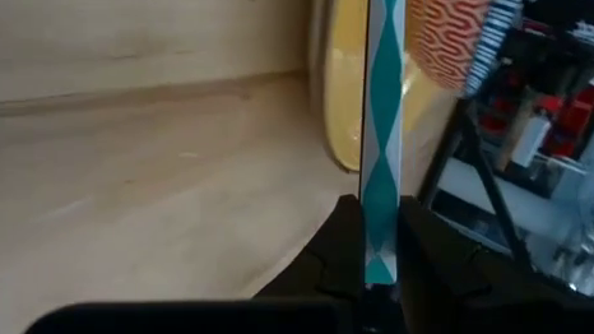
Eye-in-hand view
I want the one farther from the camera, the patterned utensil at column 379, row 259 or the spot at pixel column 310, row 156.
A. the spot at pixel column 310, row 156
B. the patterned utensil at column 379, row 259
A
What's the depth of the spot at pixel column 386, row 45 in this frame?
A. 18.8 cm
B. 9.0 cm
B
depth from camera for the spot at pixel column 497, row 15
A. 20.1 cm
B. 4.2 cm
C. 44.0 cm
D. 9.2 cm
A
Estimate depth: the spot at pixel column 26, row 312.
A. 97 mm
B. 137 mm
B
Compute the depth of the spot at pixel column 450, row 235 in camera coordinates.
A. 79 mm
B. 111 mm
A
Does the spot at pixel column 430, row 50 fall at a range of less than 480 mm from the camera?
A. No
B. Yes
B
